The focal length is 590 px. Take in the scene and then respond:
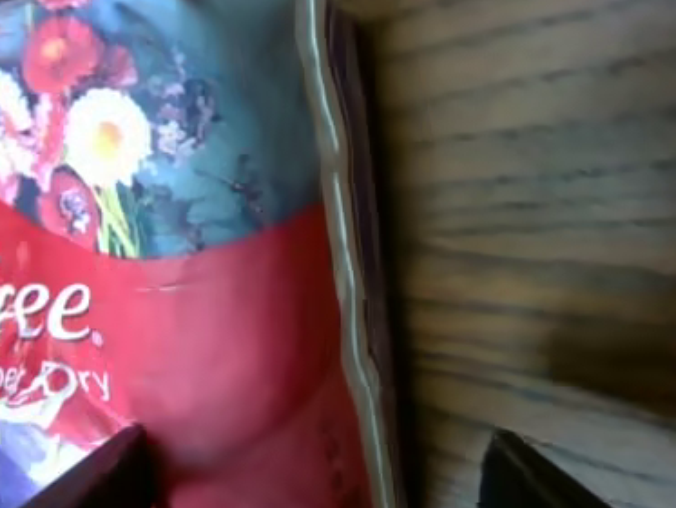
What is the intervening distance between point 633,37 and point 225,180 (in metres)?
0.07

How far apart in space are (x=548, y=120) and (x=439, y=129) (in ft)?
0.07

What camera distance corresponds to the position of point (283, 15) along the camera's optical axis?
0.08 m

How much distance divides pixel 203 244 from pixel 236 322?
0.01 metres

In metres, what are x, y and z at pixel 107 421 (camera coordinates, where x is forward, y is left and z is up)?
(0.090, 0.036, -0.026)

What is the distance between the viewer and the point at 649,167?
0.10 m

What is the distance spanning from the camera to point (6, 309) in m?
0.10

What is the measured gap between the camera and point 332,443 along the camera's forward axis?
0.09 m

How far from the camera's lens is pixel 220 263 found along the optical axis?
0.263ft

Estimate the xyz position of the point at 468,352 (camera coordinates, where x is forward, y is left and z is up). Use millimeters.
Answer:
(119, -26, -20)

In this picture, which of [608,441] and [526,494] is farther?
[608,441]

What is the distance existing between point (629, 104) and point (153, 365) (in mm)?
85

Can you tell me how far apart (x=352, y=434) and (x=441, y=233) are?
0.04m

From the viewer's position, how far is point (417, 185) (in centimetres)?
11.7

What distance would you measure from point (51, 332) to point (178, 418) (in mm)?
27

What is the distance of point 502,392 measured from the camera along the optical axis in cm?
11.7

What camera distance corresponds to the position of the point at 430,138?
11.4cm

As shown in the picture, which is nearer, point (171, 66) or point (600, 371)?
point (171, 66)

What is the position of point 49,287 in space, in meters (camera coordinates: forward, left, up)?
(0.091, 0.045, -0.005)

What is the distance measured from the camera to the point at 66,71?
0.08 meters

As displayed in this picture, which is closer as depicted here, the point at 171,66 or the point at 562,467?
the point at 171,66
